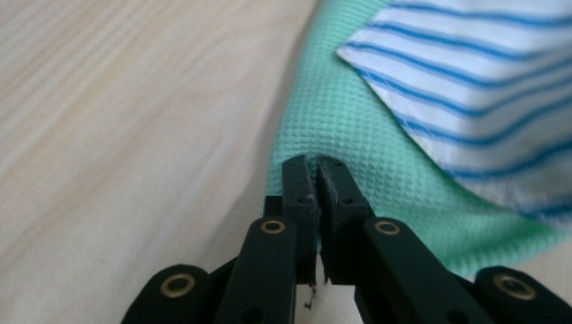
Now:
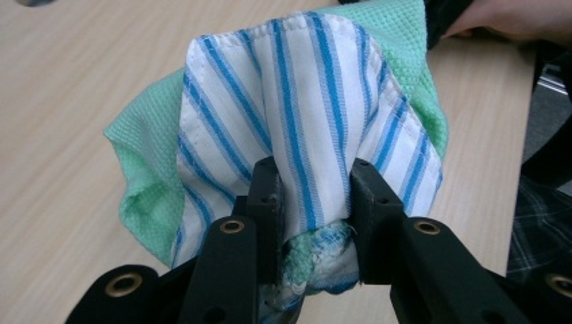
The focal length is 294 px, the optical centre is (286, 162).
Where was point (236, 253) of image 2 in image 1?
on the gripper
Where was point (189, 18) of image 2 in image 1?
out of view
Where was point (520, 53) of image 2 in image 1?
out of view
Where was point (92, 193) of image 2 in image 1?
out of view
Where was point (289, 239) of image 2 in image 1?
moved
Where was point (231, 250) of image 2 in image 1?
on the gripper
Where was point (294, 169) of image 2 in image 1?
moved
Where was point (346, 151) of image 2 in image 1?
moved
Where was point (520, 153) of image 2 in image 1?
out of view
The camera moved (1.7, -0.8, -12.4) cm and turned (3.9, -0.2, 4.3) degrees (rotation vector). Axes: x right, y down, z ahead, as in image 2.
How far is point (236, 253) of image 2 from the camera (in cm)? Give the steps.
In image 1: it moves with the camera, so can't triangulate
Depth ~ 6.2 cm
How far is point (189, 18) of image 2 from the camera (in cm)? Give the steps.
In image 1: out of view, so can't triangulate
Depth ~ 30.8 cm
